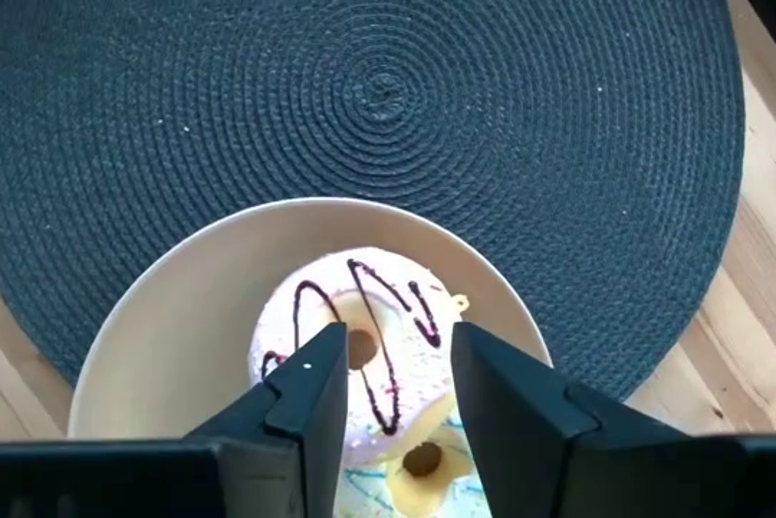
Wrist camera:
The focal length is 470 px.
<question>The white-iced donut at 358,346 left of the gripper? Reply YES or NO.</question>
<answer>YES</answer>
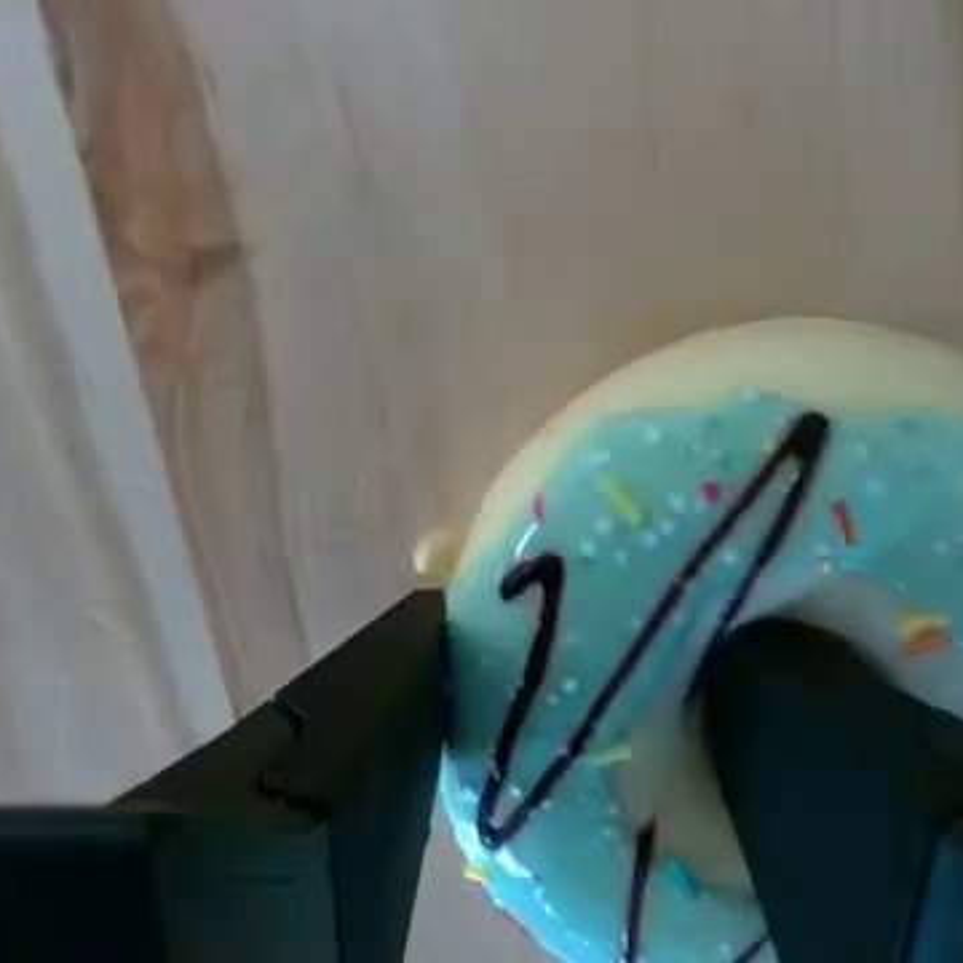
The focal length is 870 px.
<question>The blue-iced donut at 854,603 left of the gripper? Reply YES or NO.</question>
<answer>NO</answer>
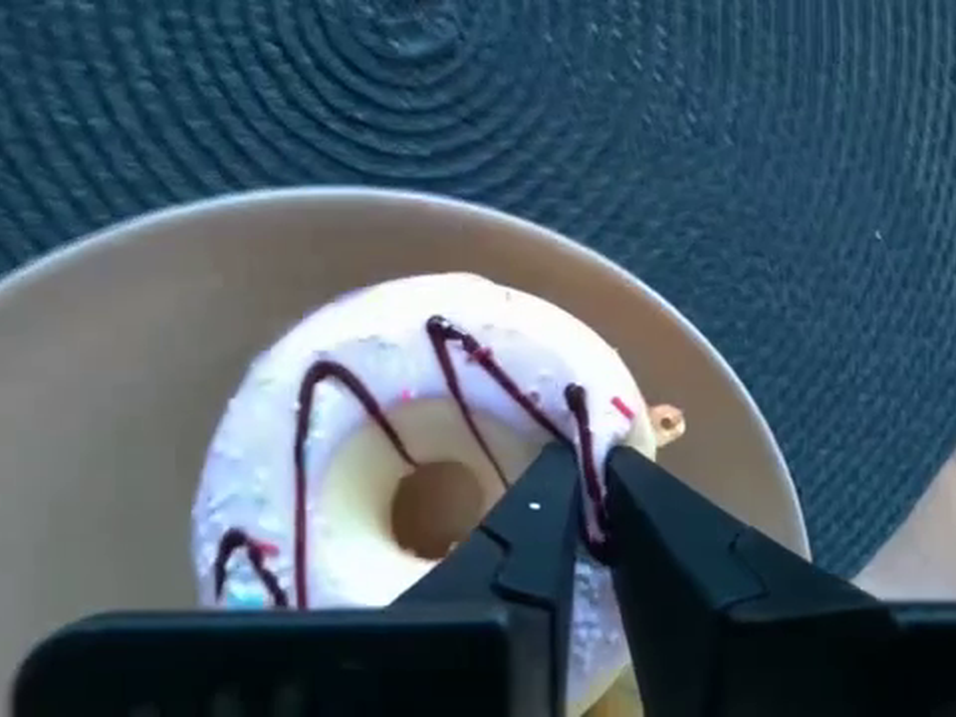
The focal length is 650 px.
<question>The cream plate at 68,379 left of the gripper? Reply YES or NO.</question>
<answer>YES</answer>
